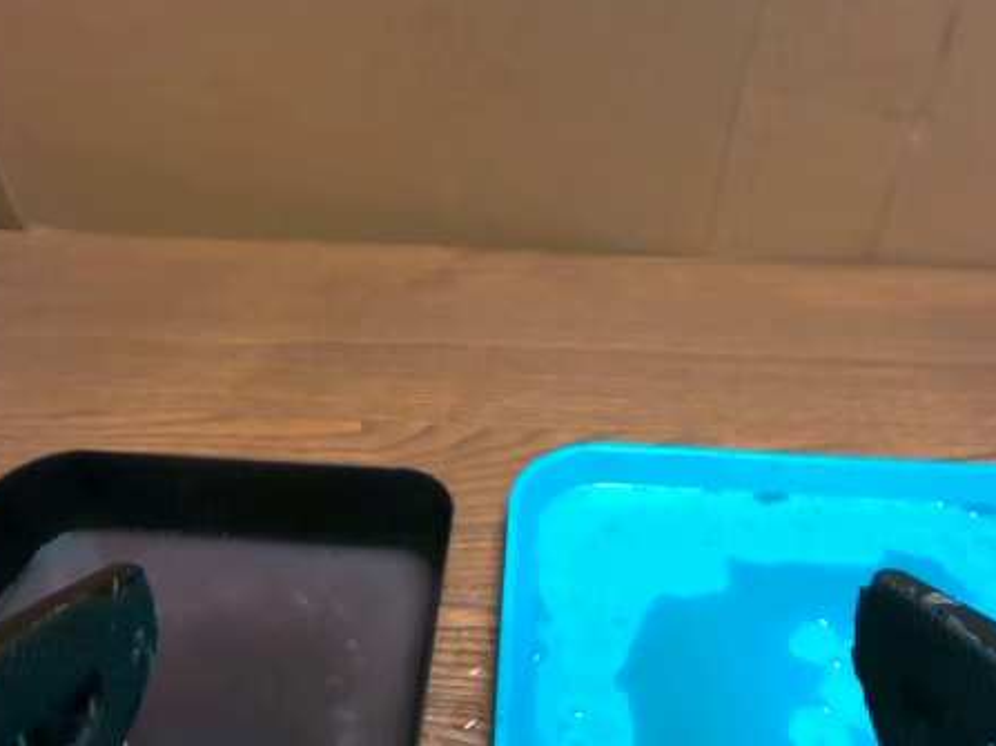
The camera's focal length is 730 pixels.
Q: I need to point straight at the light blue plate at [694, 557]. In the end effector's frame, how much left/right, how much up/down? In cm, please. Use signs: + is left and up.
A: -8.3, -15.2
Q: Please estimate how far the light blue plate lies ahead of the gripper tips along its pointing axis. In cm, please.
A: 17.5
